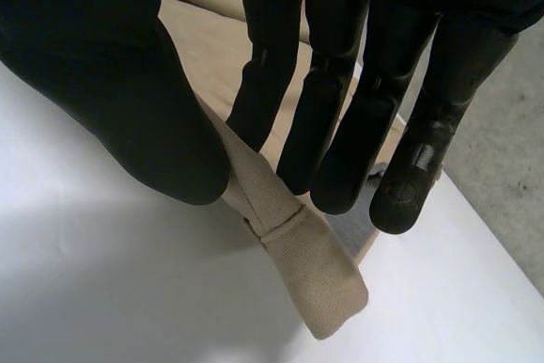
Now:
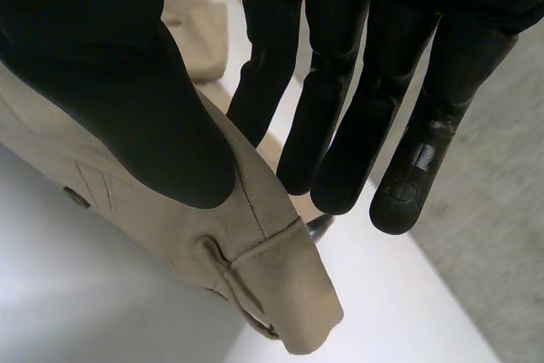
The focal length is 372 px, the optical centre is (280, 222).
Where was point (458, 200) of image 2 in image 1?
[541, 179]
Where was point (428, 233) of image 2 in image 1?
[504, 217]
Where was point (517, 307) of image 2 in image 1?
out of view
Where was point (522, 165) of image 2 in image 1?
out of view
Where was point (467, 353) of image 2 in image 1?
out of view
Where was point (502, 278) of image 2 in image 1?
out of view
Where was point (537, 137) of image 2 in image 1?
out of view
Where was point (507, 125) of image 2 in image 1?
out of view
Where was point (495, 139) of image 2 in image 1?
out of view
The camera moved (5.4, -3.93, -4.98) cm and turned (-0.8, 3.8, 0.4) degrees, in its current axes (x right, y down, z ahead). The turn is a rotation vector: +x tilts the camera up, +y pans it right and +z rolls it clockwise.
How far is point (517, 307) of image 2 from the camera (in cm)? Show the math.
In image 1: out of view, so can't triangulate
Estimated depth: about 59.5 cm
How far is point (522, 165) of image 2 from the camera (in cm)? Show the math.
In image 1: out of view, so can't triangulate
Estimated depth: about 56.6 cm
